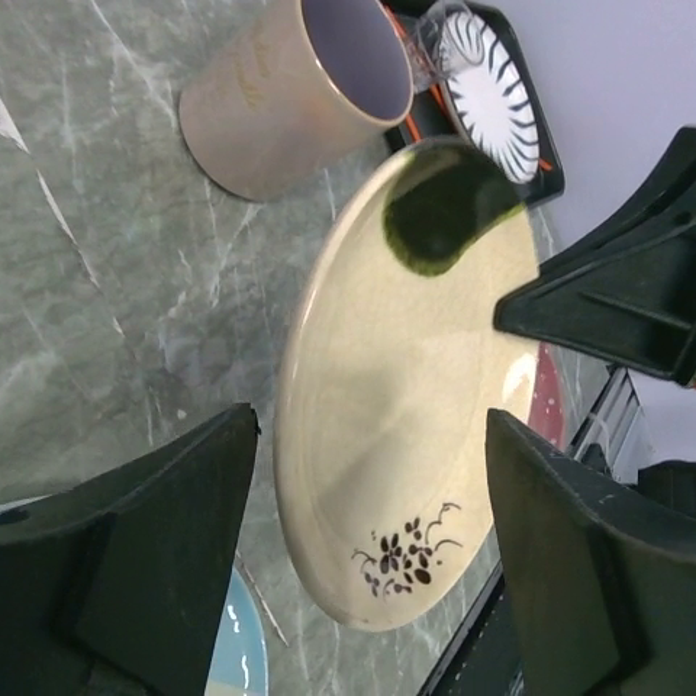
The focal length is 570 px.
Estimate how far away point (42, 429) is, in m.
0.253
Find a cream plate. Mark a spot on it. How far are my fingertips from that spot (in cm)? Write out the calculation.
Where the fingertips would meet: at (369, 419), depth ≈ 14.9 cm
Cream plate: at (396, 366), depth ≈ 18.6 cm
Forward = object depth - fingertip depth = 18.6 - 14.9 = 3.7 cm
Right of the fingertips ≈ 0.7 cm
Down from the fingertips ≈ -1.3 cm
Total distance = √(forward² + right² + down²) = √(3.7² + 0.7² + (-1.3)²) = 4.0 cm
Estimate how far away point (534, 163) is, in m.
0.689
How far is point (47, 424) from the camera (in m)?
0.255
